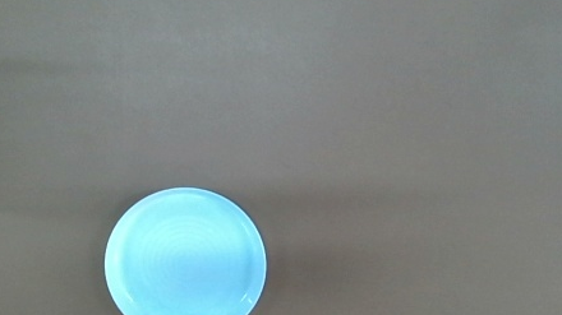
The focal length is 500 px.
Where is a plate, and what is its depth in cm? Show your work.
Location: (185, 255)
Edges: (105, 265), (266, 265)
Apparent size = 266 - 105 = 161 px
Actual size ≈ 18.6 cm
Distance = focal length × actual size / apparent size = 500 × 18.6 / 161 = 57.8 cm
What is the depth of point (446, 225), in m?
0.582
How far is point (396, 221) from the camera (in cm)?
58.0
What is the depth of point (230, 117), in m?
0.558
